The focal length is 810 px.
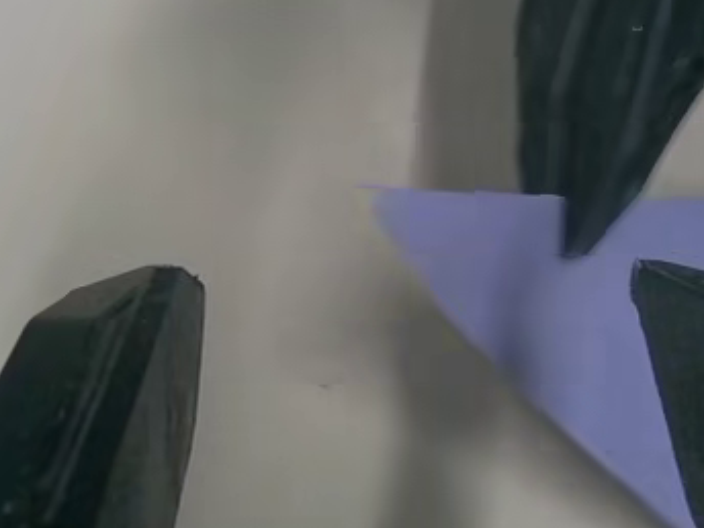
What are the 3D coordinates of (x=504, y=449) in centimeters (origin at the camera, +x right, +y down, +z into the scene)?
(2.9, 3.5, 15.7)

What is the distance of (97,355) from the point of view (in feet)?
0.224

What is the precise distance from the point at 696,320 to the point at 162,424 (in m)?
0.055

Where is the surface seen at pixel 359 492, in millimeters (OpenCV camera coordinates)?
(1, 42, 153)

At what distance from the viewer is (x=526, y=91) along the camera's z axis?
0.453ft

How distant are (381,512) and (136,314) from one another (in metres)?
0.089

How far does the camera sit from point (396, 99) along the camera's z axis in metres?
0.200

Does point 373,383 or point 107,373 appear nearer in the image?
point 107,373

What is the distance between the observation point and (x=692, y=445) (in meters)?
0.086

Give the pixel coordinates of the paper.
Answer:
(590, 336)

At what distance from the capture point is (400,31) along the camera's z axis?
212mm

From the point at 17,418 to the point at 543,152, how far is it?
97 millimetres

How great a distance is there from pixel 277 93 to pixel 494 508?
109mm

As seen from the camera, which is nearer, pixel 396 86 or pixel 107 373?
pixel 107 373

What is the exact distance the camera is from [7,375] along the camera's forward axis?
6.9 cm

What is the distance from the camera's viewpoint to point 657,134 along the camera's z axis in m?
0.122

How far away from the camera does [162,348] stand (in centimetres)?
7.8

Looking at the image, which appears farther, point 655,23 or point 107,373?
point 655,23
